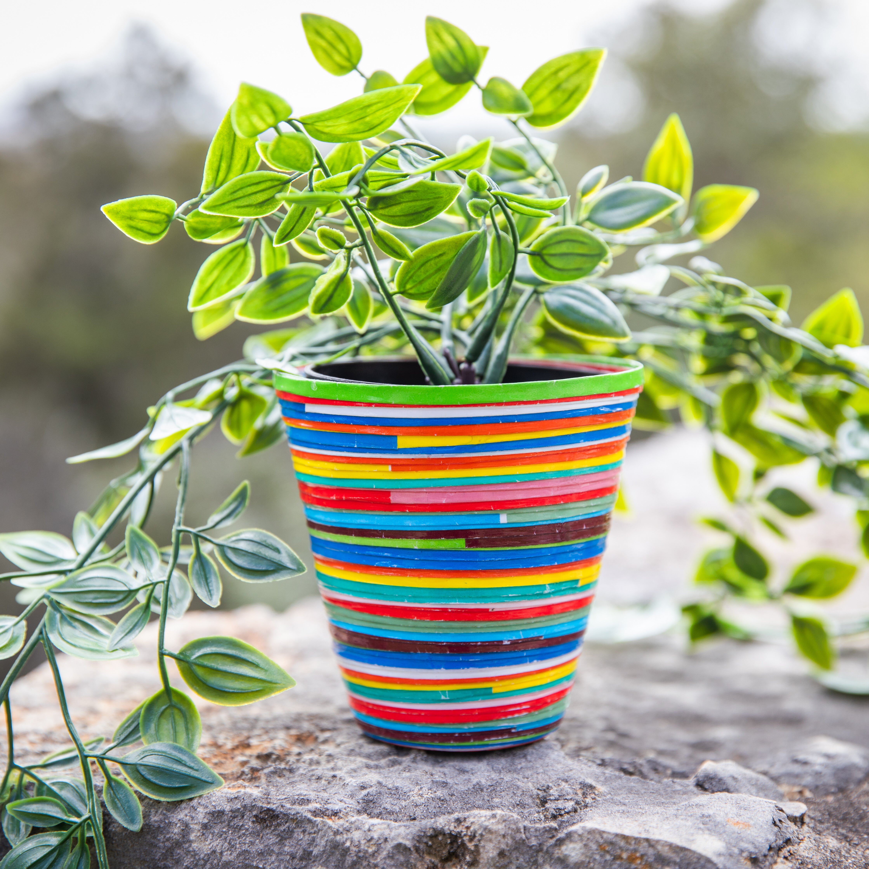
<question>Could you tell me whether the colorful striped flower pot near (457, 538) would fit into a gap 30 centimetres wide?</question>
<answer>Yes.</answer>
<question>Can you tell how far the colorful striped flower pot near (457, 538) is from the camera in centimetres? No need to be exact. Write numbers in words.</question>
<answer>Forty-two centimetres.</answer>
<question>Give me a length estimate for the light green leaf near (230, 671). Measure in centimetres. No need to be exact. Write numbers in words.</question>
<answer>Four centimetres.</answer>
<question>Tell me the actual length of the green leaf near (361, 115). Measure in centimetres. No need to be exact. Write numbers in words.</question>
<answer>Four centimetres.</answer>
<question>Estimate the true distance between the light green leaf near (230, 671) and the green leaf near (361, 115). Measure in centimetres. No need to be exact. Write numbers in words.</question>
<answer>Twenty centimetres.</answer>
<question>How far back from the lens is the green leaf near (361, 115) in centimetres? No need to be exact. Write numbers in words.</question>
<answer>Thirty-seven centimetres.</answer>
